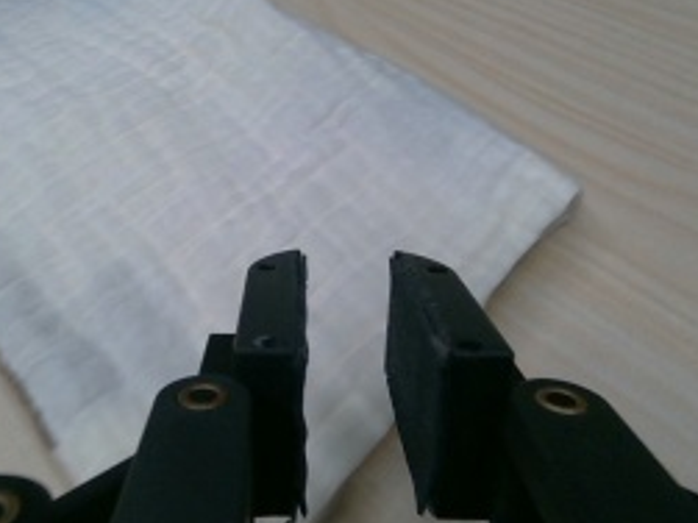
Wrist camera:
Q1. Determine whether the spot at pixel (207, 126) is positioned at a distance of less than 90 millimetres from the camera. Write 1 for yes and 0 for no.
A1. 0

Q2. How far off is the spot at pixel (282, 198) from whoever took this picture?
A2. 178 millimetres

Q3. What depth would a depth sensor at the camera report for the spot at pixel (435, 190)?
A3. 178 millimetres

